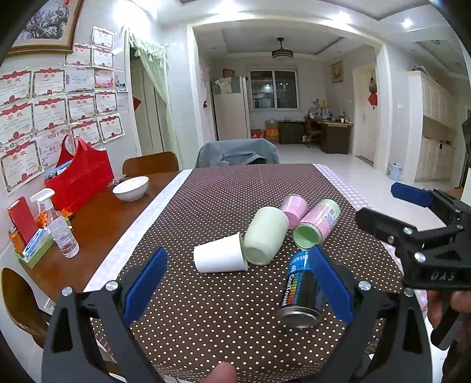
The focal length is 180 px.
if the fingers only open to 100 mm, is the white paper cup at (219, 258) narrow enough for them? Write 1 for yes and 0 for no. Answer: 1
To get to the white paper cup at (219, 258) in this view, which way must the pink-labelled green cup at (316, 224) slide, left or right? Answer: left
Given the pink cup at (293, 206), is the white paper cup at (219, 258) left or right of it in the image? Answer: left
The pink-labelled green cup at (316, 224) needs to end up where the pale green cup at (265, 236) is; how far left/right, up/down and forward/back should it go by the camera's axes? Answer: left 104 mm, down 17 mm, back 10 mm
